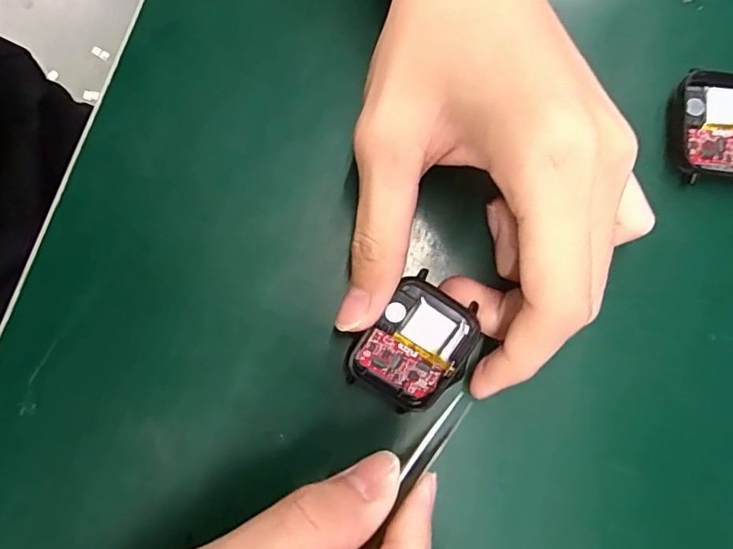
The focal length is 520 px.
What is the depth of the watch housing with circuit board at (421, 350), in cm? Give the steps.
Endpoints: (426, 269), (349, 383)
Actual size ≈ 5.0 cm
Size in pixels = √((426 - 349)² + (383 - 269)²) = 138 px
Depth = focal length × actual size / size in pixels = 520 × 5.0 / 138 = 18.8 cm
